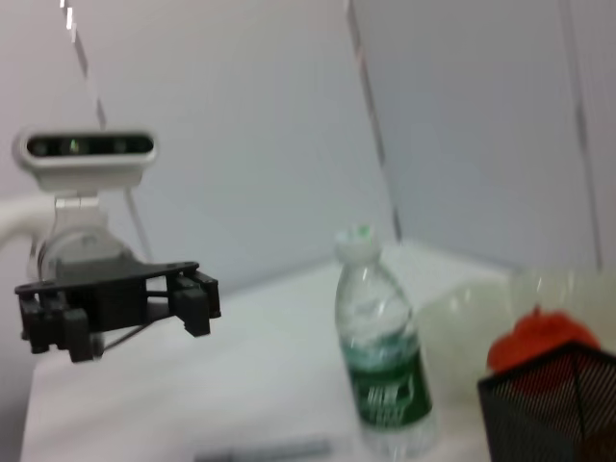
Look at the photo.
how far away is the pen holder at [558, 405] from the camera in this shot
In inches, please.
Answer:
About 13.6 inches.
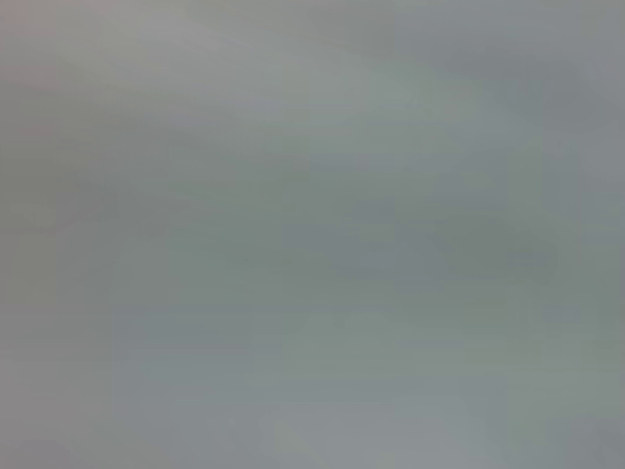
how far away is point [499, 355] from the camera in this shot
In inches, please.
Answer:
About 9.5 inches.
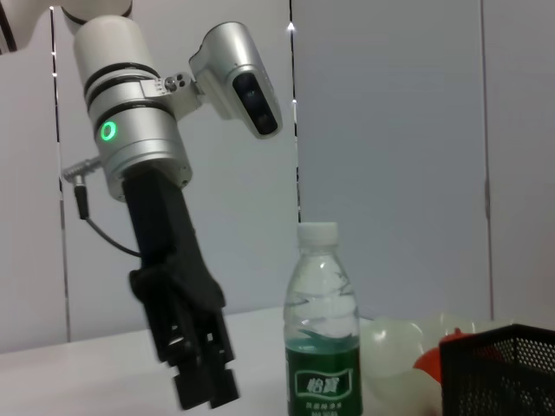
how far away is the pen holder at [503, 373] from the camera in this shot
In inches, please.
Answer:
About 10.7 inches.
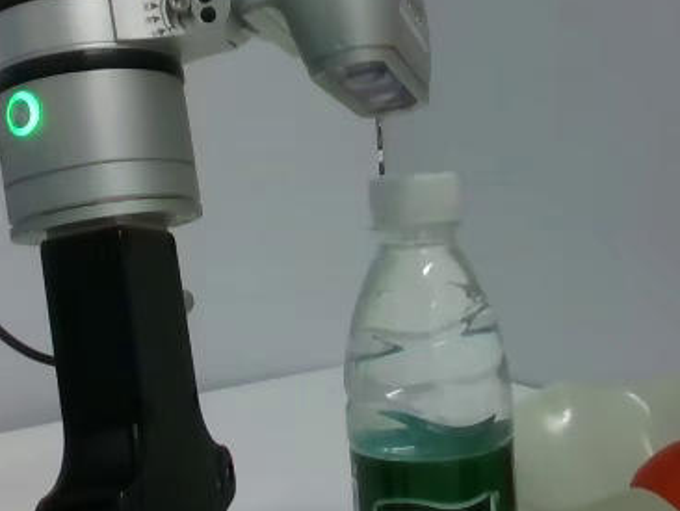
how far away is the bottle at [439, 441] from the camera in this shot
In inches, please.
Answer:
About 15.0 inches.
